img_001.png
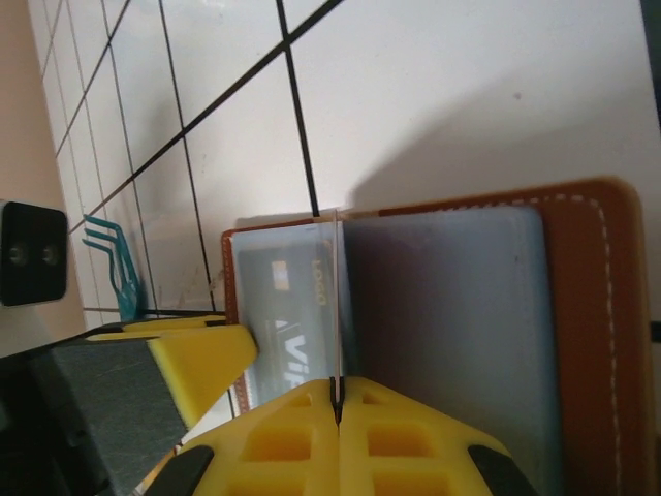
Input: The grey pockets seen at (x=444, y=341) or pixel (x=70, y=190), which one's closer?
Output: the grey pockets seen at (x=444, y=341)
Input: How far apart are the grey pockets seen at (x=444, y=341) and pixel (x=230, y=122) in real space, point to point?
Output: approx. 0.135 m
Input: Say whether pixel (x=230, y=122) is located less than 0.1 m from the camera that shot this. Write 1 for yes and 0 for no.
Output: 0
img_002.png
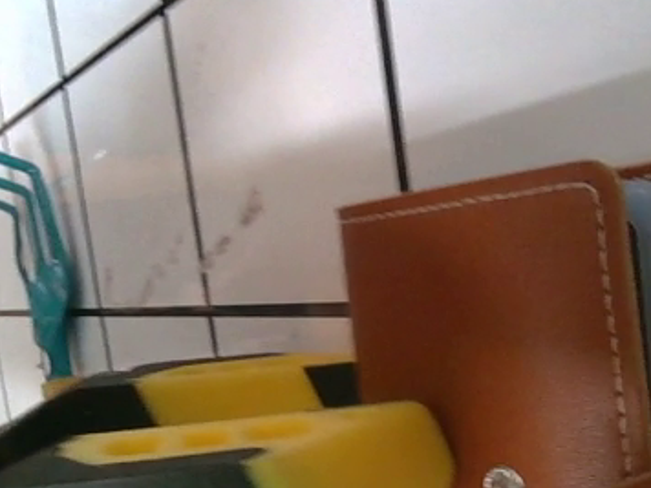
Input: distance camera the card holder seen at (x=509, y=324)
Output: approx. 0.118 m
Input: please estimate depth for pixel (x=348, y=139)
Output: approx. 0.177 m
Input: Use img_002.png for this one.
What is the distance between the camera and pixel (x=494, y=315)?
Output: approx. 0.120 m
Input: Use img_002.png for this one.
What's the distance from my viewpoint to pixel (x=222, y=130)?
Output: approx. 0.222 m
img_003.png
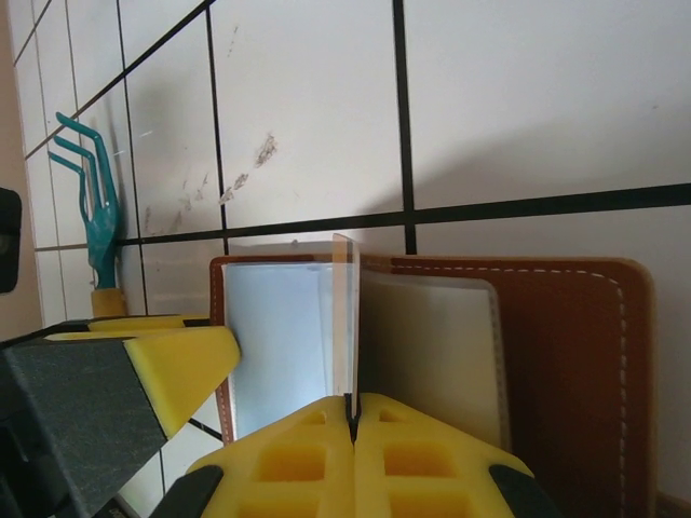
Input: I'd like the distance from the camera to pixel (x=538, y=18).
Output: approx. 0.092 m
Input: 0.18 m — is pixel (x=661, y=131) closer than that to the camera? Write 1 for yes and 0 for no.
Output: 1
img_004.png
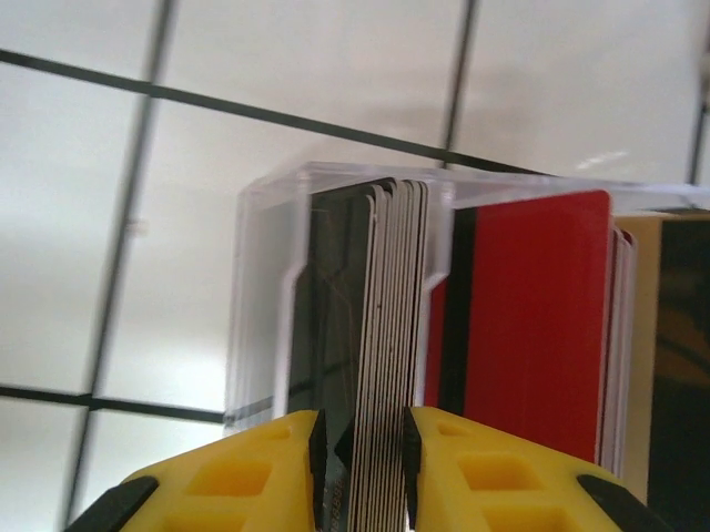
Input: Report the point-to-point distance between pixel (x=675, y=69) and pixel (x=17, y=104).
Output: approx. 0.231 m
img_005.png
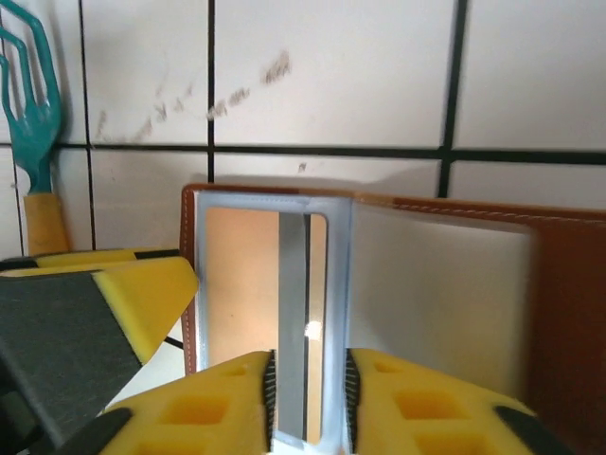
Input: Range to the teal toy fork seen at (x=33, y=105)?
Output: approx. 0.231 m
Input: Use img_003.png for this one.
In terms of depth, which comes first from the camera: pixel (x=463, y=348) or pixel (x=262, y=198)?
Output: pixel (x=463, y=348)
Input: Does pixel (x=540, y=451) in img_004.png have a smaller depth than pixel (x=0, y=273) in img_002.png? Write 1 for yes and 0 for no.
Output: 1
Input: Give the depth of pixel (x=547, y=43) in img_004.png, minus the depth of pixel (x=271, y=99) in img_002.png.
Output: -0.040 m
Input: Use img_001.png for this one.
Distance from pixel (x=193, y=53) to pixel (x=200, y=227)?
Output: approx. 0.087 m
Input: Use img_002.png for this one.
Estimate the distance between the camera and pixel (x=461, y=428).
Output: approx. 0.129 m
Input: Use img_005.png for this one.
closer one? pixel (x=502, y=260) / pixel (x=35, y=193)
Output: pixel (x=502, y=260)
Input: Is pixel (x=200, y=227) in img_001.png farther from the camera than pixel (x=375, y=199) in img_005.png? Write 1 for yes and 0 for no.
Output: 1
